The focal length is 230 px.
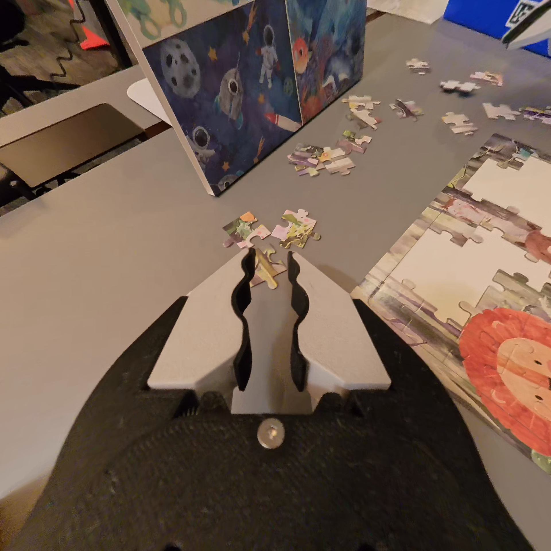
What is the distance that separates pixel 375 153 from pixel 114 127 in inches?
12.61

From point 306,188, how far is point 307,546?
24.4 centimetres

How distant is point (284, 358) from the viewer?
6.38 inches

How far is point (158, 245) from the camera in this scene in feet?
0.680

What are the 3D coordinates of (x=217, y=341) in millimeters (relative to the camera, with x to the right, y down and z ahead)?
(-19, 22, 76)

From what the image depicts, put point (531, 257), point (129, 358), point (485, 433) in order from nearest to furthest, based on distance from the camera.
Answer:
1. point (129, 358)
2. point (485, 433)
3. point (531, 257)

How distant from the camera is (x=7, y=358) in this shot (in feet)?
0.535

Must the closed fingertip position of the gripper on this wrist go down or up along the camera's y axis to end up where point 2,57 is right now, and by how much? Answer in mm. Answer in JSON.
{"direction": "up", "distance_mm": 1757}

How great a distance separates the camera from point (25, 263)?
0.199m

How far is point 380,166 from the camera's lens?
0.252 meters

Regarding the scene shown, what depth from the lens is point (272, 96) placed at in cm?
23.5

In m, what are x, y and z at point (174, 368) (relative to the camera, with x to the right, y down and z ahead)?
(-0.029, 0.027, 0.068)

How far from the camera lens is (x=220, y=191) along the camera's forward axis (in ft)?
0.757

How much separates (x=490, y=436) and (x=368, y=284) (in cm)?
11.5

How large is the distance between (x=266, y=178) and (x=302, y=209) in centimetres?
5.7

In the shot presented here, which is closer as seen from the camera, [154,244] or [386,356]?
[386,356]

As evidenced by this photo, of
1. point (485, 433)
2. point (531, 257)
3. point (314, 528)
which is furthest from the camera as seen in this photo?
point (531, 257)

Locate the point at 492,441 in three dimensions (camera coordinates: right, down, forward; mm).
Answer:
(130, 99, 139)

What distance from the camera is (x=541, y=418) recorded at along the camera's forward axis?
143 millimetres

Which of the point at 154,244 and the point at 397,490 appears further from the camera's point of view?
the point at 154,244

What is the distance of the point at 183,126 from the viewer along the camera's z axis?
0.598 feet

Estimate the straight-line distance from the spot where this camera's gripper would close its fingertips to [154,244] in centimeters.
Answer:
12.2

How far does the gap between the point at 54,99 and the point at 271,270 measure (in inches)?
15.96

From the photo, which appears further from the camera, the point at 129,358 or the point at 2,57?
the point at 2,57

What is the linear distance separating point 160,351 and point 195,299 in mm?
26

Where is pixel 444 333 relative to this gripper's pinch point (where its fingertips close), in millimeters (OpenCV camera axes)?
(123, 57, 16)

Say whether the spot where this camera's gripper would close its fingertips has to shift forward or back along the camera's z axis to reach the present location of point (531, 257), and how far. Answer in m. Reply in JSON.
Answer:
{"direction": "forward", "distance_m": 0.044}
